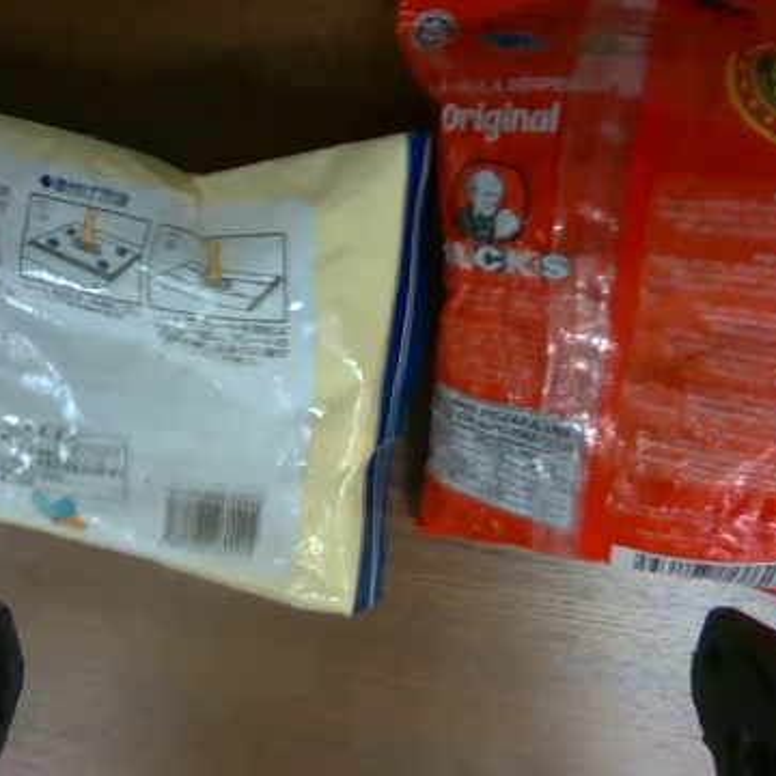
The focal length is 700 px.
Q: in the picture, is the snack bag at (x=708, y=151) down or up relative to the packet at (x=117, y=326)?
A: up
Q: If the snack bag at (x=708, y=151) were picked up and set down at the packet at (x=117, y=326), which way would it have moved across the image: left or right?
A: left
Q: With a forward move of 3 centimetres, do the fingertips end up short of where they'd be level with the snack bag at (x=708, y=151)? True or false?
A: true
